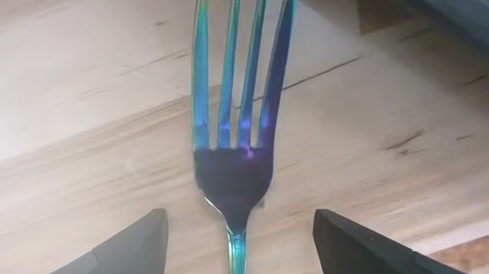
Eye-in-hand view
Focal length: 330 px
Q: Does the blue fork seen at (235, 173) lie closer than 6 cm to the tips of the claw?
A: yep
